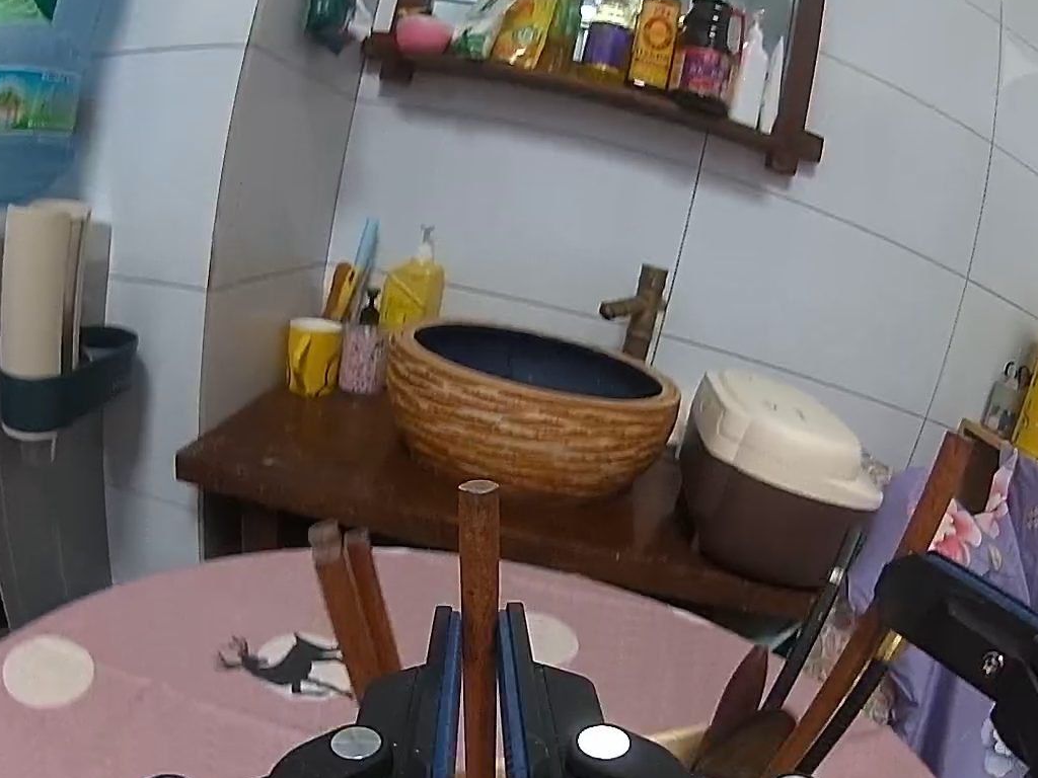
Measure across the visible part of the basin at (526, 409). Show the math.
Real size ≈ 33.9 cm
Edges: (387, 383), (667, 438)
Apparent size = √((667 - 387)² + (438 - 383)²) = 285 px
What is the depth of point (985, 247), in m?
0.854
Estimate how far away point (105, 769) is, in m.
0.283
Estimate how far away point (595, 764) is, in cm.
7.3
